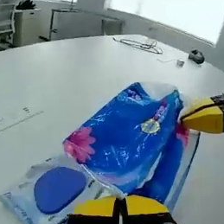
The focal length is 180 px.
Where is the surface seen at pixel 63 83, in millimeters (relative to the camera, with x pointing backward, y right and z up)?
(-651, -179, 105)

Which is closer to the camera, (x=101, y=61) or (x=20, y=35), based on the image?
(x=101, y=61)

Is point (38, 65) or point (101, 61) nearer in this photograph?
point (38, 65)

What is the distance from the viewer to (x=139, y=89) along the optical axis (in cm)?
19.8

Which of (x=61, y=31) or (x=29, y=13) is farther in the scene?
(x=29, y=13)

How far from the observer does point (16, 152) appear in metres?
0.362

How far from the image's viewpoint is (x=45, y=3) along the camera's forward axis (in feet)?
10.524

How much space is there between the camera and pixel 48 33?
318.9 cm

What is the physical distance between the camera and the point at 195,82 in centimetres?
97.8

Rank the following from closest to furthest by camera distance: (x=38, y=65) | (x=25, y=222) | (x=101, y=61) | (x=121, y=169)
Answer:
(x=121, y=169) < (x=25, y=222) < (x=38, y=65) < (x=101, y=61)

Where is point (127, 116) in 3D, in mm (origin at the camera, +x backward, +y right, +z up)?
(-169, 14, -4)

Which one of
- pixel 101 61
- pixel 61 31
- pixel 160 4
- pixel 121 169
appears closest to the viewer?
pixel 121 169

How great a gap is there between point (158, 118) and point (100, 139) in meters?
0.058

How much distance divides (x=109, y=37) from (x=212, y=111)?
1.430 meters

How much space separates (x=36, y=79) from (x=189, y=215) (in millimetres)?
647

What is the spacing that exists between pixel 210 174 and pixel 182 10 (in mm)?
2193

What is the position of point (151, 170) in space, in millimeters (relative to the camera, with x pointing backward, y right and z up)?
(-145, 33, -49)

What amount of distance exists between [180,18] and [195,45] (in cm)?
40.4

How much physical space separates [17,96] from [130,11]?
238.3cm

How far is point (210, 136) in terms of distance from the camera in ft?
1.828

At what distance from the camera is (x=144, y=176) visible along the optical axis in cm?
13.8

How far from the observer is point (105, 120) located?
16.4cm

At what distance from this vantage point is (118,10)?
7.975 feet
